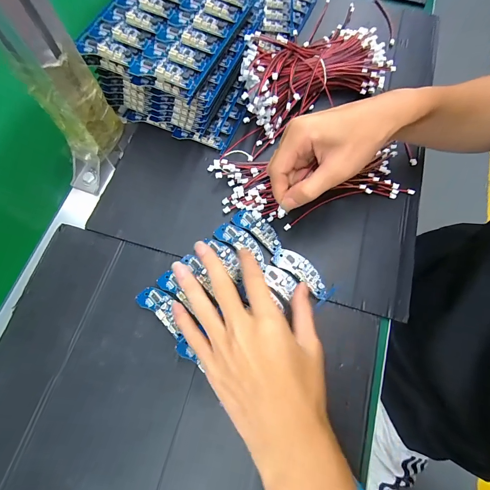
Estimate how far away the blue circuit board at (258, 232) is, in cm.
32.2
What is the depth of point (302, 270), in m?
0.305
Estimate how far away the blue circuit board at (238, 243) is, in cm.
31.4
